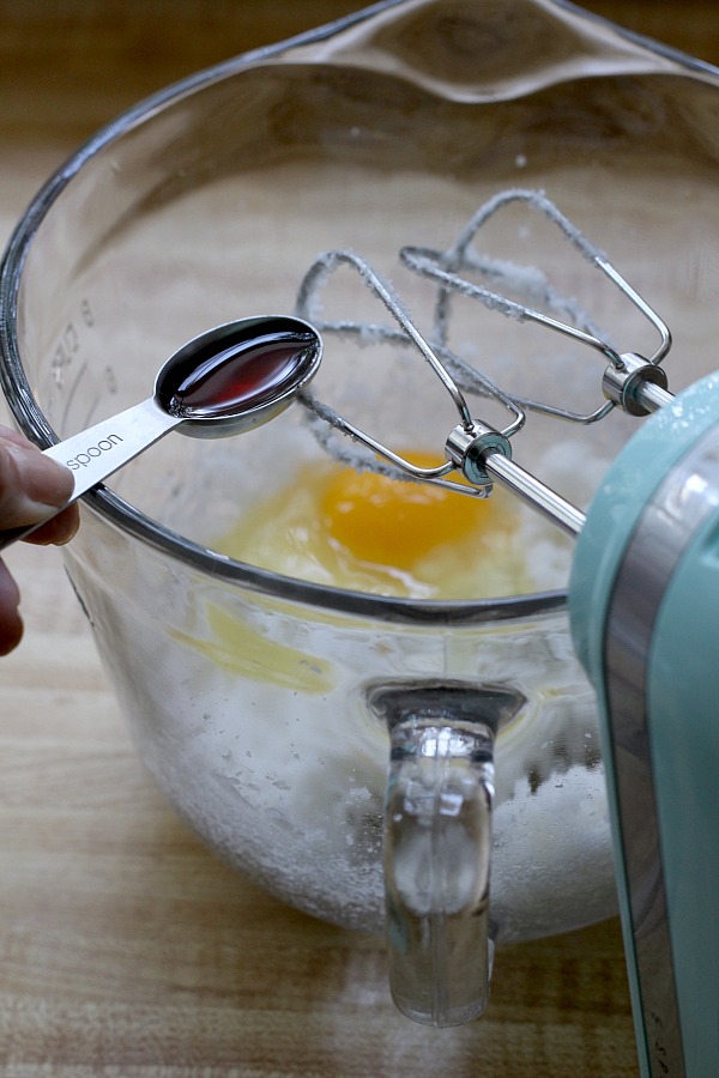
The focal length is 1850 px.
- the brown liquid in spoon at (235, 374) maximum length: 38mm.
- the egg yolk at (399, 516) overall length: 51mm.
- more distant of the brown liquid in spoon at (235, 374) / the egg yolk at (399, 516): The egg yolk.
